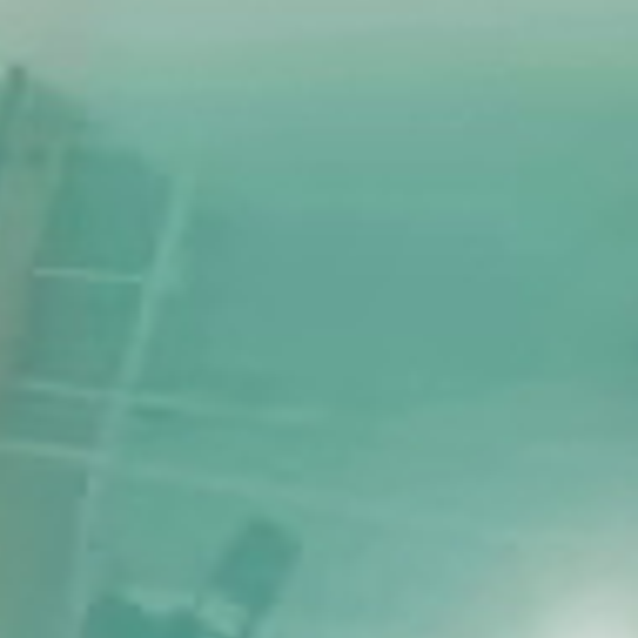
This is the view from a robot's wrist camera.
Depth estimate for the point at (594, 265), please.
55.1 centimetres
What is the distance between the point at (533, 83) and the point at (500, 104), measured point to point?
1.4 centimetres
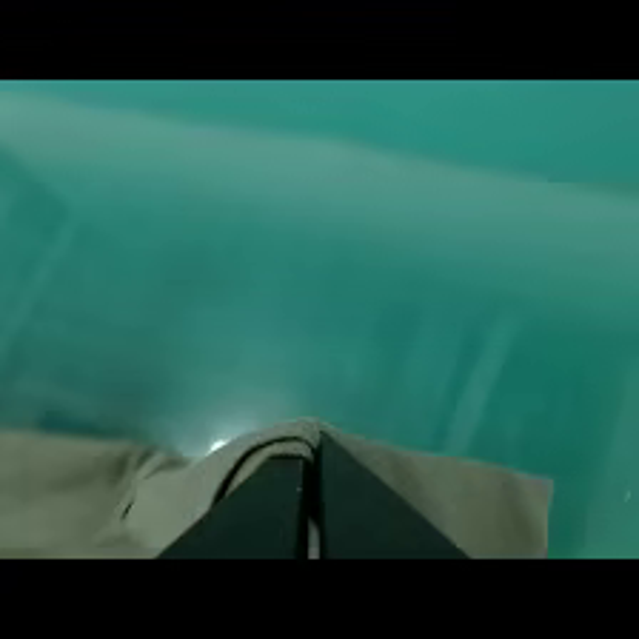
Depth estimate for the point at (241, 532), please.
11.2 centimetres
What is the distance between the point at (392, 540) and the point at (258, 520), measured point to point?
2.4 centimetres
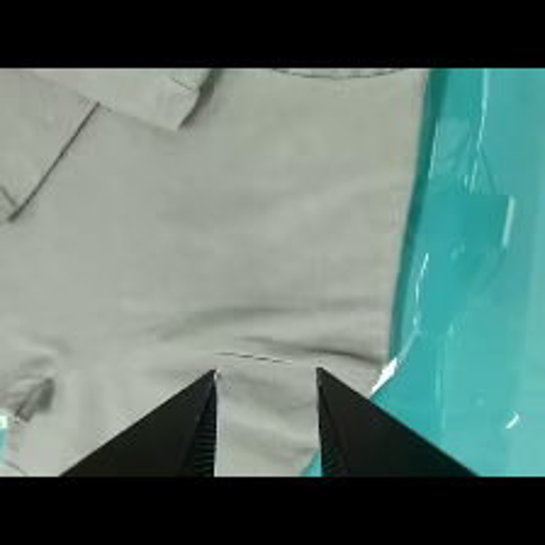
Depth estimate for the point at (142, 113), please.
27.8 centimetres
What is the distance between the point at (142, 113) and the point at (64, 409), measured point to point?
19.7 centimetres
